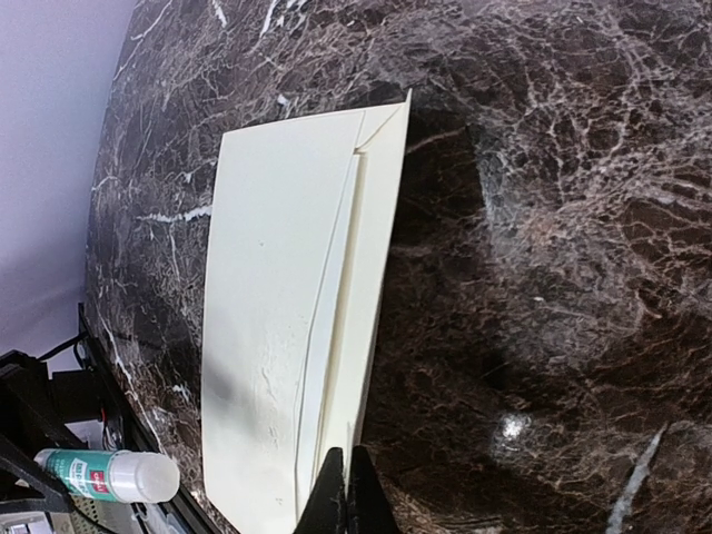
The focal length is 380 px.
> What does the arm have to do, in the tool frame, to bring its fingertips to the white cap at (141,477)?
left by 7.6 cm, then down by 3.2 cm, then forward by 0.6 cm
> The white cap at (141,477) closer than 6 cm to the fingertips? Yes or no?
no
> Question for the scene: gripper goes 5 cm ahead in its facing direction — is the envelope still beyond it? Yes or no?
yes
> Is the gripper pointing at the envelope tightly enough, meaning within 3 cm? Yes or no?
no
